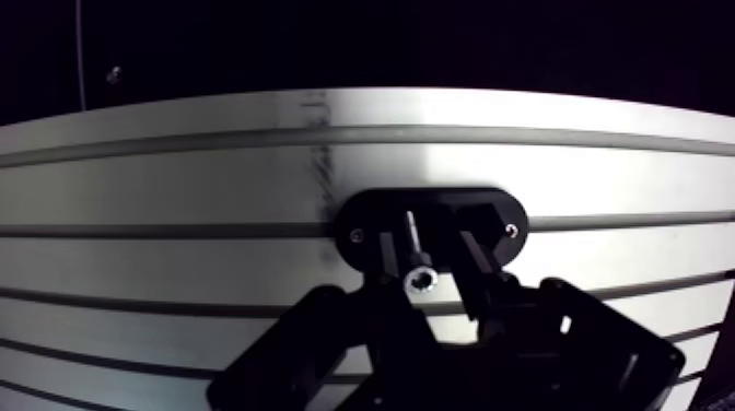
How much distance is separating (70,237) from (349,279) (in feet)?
0.596

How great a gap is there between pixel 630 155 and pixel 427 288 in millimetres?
156

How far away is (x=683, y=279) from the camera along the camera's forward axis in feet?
0.785

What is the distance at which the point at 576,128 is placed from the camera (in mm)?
208

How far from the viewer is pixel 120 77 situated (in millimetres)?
201

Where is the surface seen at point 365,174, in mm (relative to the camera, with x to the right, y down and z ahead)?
(7, -18, 216)

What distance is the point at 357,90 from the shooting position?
204mm

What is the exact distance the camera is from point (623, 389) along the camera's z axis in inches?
3.50

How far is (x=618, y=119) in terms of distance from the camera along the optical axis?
0.206 meters

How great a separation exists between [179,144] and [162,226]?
0.165 feet

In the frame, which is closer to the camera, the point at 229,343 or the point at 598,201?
the point at 598,201

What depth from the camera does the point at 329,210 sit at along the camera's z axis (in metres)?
0.221

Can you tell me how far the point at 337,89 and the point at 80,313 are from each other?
0.227m

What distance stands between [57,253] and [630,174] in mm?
369

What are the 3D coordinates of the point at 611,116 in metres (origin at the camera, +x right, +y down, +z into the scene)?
(0.151, -0.054, 0.206)

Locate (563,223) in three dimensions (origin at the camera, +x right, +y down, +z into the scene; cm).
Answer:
(12.6, 0.8, 22.7)

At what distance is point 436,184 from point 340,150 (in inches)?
2.09

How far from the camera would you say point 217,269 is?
0.229 meters

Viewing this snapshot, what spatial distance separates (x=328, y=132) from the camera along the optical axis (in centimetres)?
21.4

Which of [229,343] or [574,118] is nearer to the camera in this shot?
[574,118]

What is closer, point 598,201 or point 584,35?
point 584,35
